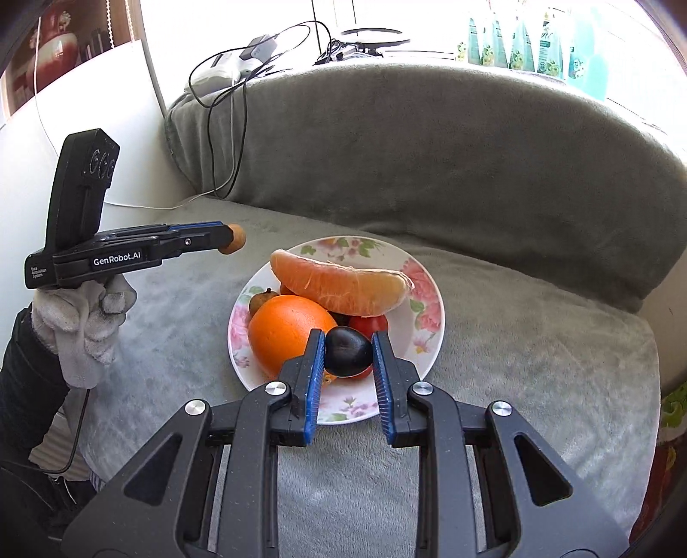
If I'm looking into the lens and want the small brown round fruit @ <236, 241> moved next to the dark purple plum, do I move it to my right or left? left
If the camera focused exactly on the dark purple plum, would the small brown round fruit @ <236, 241> be blurred because it lies in front of the focus or behind the focus? behind the focus
Hooking the small brown round fruit @ <236, 241> and towing it rightward across the picture would take it which way, toward the centre or away from the centre? toward the centre
Suppose someone insists the dark purple plum is not closer to the camera than the peeled pomelo wedge. Are they right or wrong? wrong
